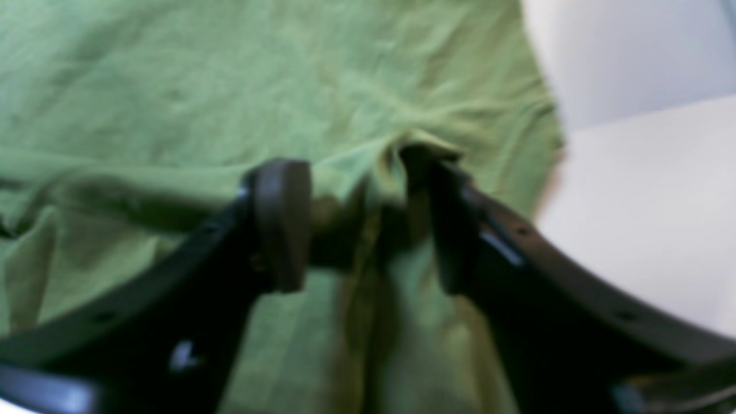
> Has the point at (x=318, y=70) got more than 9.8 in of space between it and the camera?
no
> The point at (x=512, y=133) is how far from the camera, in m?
0.167 m
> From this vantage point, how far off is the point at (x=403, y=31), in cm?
19.3 cm
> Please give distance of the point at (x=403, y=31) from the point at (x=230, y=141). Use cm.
12.2 cm
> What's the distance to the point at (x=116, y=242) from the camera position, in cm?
13.6 cm
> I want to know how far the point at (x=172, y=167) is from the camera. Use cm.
16.7 cm
